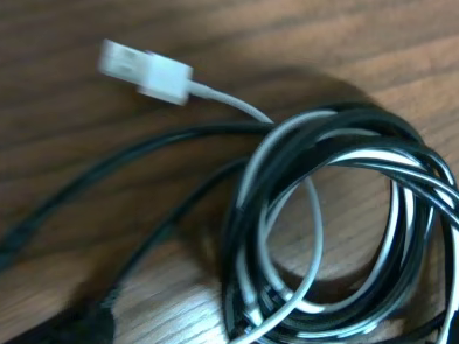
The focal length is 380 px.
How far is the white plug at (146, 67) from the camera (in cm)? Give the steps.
Physical size ≈ 1.3 cm
Edges: (139, 91), (151, 52)
Size in the image = √((151 − 139)² + (91 − 52)²) = 41 px
Depth = focal length × physical size / size in the image = 380 × 1.3 / 41 = 12.0 cm
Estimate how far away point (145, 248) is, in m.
0.128
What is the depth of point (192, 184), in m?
0.134
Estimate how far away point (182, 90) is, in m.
0.126
